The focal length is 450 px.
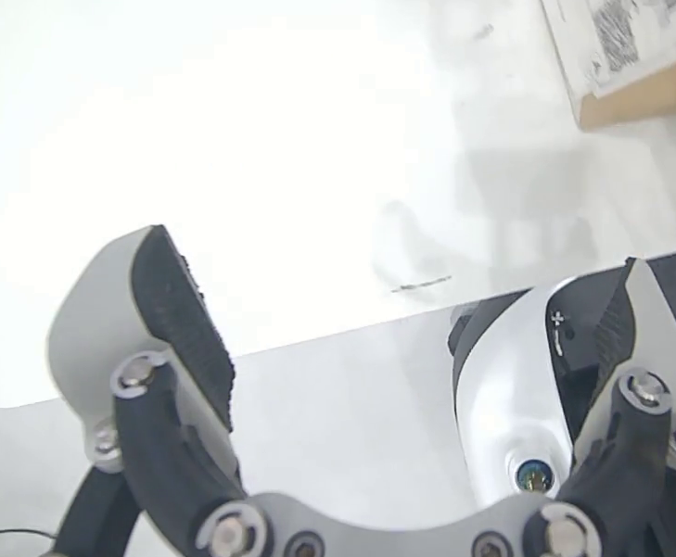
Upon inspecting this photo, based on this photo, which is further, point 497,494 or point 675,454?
point 497,494

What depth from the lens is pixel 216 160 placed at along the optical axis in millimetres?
276

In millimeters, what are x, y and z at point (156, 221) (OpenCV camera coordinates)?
(-114, -37, 295)

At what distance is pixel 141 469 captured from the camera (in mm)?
79

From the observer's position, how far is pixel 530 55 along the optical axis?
22.4cm

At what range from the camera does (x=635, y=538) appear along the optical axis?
6.1 centimetres

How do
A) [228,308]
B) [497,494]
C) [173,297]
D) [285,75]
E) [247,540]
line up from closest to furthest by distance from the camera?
[247,540]
[173,297]
[285,75]
[228,308]
[497,494]

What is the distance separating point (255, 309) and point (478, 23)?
217 mm

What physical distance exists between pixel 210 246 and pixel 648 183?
0.267 meters

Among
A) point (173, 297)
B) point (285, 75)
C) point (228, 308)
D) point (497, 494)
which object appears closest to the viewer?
point (173, 297)

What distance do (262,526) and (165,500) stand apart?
2.0cm

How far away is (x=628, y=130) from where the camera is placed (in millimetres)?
222

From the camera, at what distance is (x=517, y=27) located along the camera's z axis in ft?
0.727

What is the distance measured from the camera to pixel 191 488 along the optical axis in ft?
0.248

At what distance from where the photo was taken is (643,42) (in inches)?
5.13

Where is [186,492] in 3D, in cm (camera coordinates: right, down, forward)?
(-2.4, 3.4, 7.5)

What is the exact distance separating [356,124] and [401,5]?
71 millimetres

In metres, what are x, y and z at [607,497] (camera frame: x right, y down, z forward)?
(0.041, 0.034, 0.064)

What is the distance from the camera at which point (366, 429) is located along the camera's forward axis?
1012mm

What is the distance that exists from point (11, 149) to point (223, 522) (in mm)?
329

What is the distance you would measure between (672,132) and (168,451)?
0.279 metres

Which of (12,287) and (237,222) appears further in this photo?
(12,287)

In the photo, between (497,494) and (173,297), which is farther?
(497,494)
